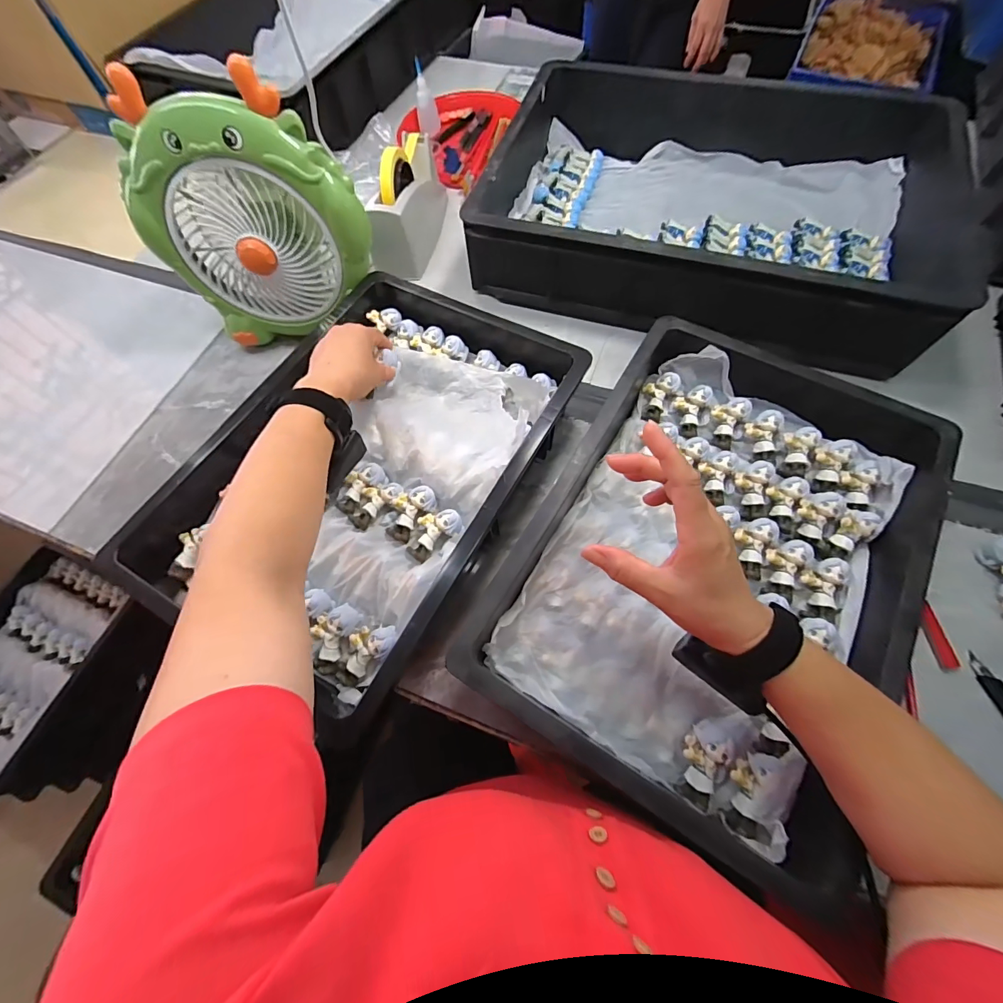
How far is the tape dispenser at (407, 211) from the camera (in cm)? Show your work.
Edge pixels: (422, 135), (382, 271)
Actual span ≈ 21.9 cm
Span in pixels = sqrt((422 - 382)^2 + (271 - 135)^2) = 142 px
Focal length ≈ 420 px
Depth = focal length * actual span / span in pixels = 420 * 21.9 / 142 = 64.8 cm
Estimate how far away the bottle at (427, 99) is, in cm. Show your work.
Edge pixels: (417, 57), (432, 140)
Actual span ≈ 15.7 cm
Span in pixels = sqrt((432 - 417)^2 + (140 - 57)^2) = 84 px
Depth = focal length * actual span / span in pixels = 420 * 15.7 / 84 = 78.5 cm
